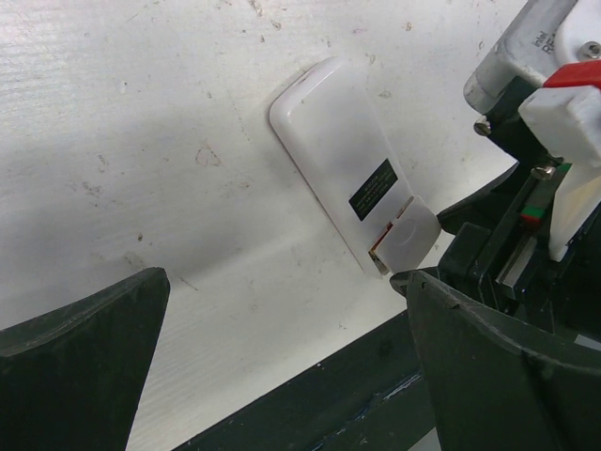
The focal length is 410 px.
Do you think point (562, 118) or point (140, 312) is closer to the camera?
Point (562, 118).
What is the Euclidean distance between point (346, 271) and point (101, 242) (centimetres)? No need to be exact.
About 15 cm.
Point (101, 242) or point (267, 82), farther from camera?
Point (267, 82).
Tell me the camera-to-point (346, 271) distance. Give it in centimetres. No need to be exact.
About 26 cm.
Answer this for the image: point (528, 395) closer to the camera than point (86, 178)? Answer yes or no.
Yes.
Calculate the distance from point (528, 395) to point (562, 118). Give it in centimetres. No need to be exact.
About 6 cm.
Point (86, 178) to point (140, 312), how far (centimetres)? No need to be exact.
About 7 cm.
